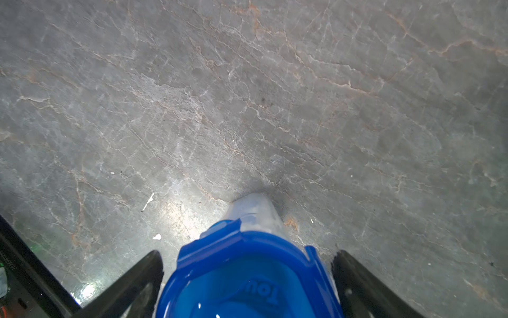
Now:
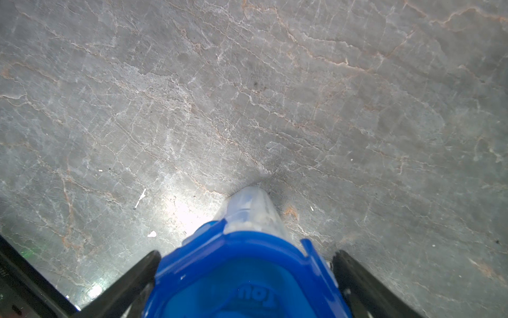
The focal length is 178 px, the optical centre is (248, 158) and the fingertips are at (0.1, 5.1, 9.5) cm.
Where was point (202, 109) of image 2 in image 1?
[212, 120]
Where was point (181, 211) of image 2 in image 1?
[186, 216]
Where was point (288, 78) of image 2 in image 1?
[294, 96]
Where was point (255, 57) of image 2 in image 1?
[263, 75]
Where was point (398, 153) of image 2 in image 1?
[396, 172]
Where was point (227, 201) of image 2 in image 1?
[232, 205]
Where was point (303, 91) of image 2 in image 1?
[308, 109]
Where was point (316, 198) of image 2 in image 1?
[316, 210]
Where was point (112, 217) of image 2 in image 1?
[120, 218]
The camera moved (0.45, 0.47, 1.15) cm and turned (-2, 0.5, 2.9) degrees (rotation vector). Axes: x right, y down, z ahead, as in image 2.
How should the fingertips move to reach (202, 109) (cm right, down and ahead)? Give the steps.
Same point in image 1: (212, 120)
Lens distortion: small
Corrected for the turn = (212, 120) rotated by (2, -0.5, -2.9) degrees = (208, 115)
Disparity in x = 208 − 202 = 6 px, too small to triangulate
Estimated depth ≈ 21.3 cm
Right of the camera ≈ -5.6 cm
Down from the camera ≈ -5.5 cm
Offset = (right, down, depth) − fingertips = (-5.6, -5.5, 21.3) − (0.1, 5.1, 9.5) = (-5.7, -10.6, 11.8) cm
If I closed now, would that point be between the fingertips? no
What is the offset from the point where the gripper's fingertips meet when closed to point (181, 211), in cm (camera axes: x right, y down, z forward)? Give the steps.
Same point in image 1: (186, 216)
Lens distortion: small
Corrected for the turn = (186, 216) rotated by (2, -0.5, -2.9) degrees = (188, 212)
Disparity in x = 188 − 181 = 7 px, too small to triangulate
Estimated depth ≈ 21.8 cm
Right of the camera ≈ -8.3 cm
Down from the camera ≈ 6.1 cm
Offset = (right, down, depth) − fingertips = (-8.3, 6.1, 21.8) − (0.1, 5.1, 9.5) = (-8.4, 1.0, 12.3) cm
If I closed now, would that point be between the fingertips? no
